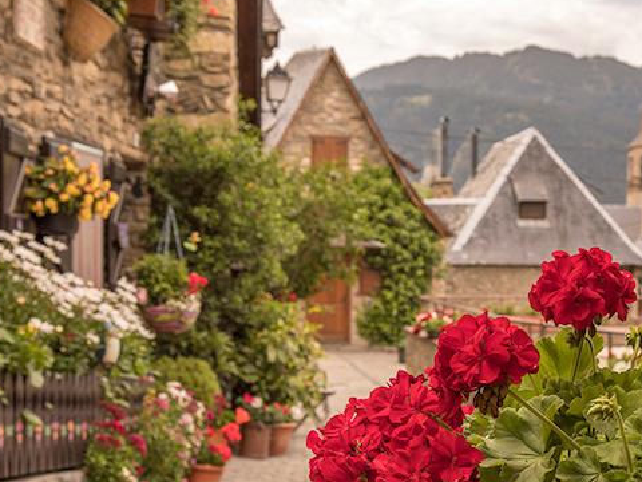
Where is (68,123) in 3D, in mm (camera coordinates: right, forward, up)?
(-1694, 6867, 787)

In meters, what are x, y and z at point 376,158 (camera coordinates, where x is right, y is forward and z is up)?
(1.14, 20.58, 1.68)

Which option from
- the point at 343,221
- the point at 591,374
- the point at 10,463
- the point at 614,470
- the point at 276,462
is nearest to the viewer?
the point at 614,470

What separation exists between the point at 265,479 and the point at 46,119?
11.7ft

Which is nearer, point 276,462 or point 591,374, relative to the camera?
point 591,374

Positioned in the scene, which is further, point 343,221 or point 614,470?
point 343,221

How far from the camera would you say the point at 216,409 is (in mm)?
8098

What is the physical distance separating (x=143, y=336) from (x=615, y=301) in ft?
18.1

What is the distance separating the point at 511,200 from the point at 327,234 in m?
14.8

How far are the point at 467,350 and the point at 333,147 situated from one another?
1947 centimetres

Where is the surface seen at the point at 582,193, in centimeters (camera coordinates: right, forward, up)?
(703, 2681, 128)

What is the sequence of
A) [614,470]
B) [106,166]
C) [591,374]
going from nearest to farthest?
[614,470]
[591,374]
[106,166]

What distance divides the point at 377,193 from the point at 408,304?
2.33m

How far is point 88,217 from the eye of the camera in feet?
20.5

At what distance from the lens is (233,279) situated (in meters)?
9.57

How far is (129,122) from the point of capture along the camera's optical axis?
8584 mm

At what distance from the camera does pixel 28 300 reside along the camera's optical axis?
5222 millimetres

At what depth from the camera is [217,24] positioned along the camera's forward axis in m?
10.1

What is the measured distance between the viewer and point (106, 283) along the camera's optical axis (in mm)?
7806

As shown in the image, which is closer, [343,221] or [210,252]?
[210,252]

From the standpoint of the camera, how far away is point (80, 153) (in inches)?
275

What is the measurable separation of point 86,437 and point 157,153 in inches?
173

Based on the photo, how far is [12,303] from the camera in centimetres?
506
